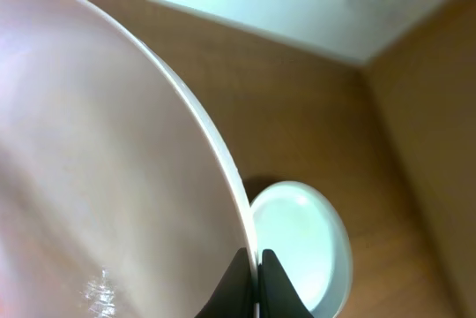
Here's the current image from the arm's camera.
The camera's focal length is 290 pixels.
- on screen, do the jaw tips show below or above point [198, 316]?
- above
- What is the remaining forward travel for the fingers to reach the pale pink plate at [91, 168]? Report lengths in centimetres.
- about 3.3 centimetres
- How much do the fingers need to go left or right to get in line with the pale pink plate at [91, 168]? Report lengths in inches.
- 2.7 inches left
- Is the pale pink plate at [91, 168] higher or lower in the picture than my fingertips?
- higher
